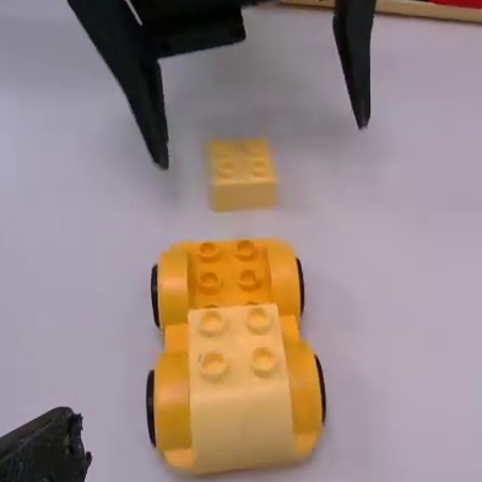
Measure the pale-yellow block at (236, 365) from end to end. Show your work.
True size ≈ 5.4 cm
Opposite edges: (232, 306), (244, 468)
Size in the image = √((244 − 232)² + (468 − 306)²) = 162 px
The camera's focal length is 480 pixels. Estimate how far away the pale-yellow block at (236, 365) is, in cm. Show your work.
Distance = focal length × true size / size in the image = 480 × 5.4 / 162 = 16.0 cm
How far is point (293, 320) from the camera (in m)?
0.192
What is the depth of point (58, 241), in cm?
22.9
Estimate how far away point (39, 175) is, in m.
0.255
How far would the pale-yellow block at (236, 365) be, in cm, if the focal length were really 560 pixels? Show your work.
Distance = focal length × true size / size in the image = 560 × 5.4 / 162 = 18.7 cm
